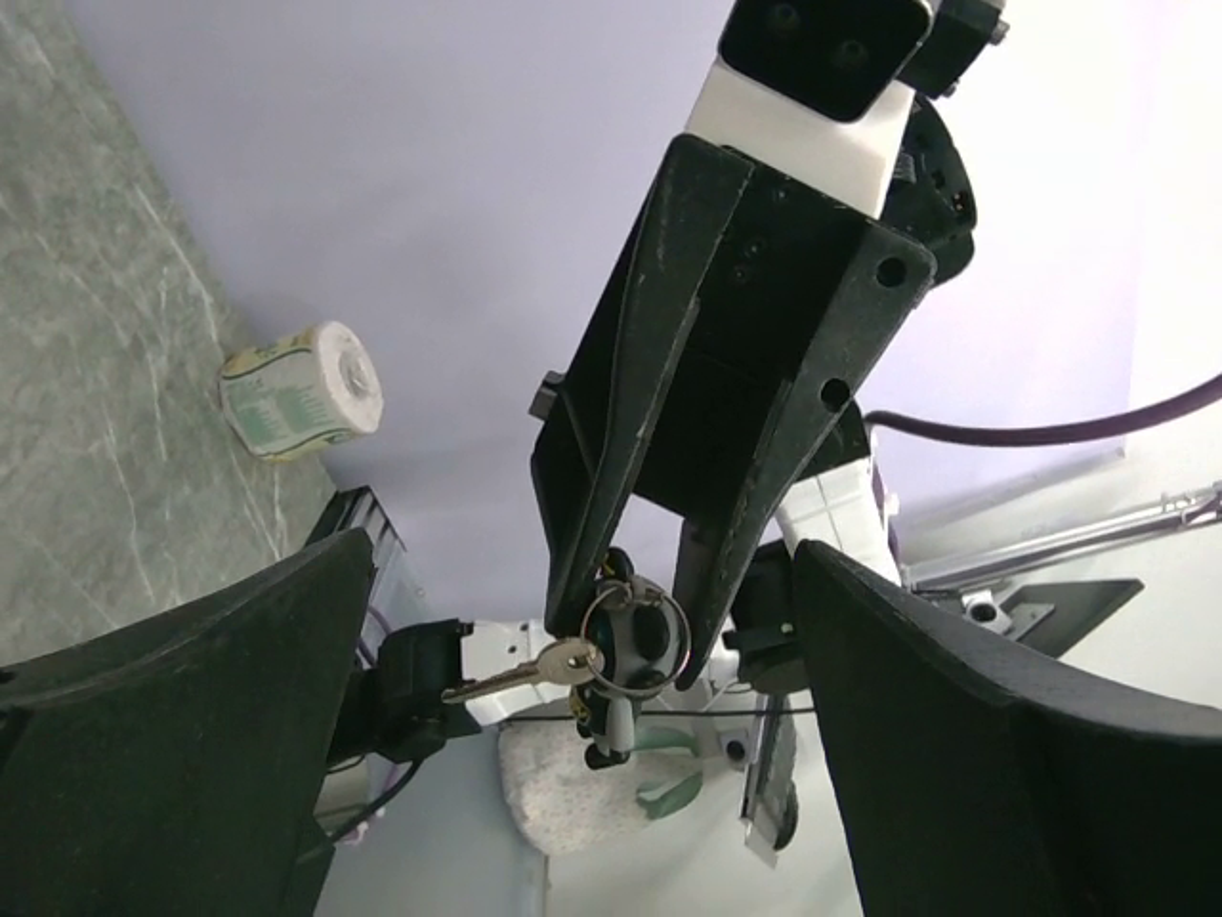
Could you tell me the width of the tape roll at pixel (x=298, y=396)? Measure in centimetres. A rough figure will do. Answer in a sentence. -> It measures about 12 centimeters.
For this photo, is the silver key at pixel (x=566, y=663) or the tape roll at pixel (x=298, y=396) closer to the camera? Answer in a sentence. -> It's the silver key.
